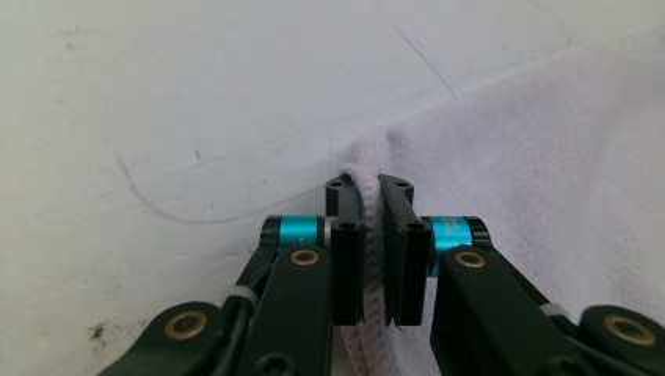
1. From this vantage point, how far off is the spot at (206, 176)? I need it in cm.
The distance between the lens and the spot at (206, 176) is 11.4 centimetres.
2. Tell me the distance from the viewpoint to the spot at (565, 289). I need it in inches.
From where the picture was taken, the spot at (565, 289) is about 4.1 inches away.
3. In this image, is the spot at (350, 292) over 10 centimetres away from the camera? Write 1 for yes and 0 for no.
0
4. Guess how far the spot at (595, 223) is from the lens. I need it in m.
The distance from the camera to the spot at (595, 223) is 0.130 metres.
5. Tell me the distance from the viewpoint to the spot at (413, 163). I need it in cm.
In camera coordinates, the spot at (413, 163) has a depth of 12.6 centimetres.
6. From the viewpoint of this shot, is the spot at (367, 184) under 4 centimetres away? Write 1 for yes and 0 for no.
0
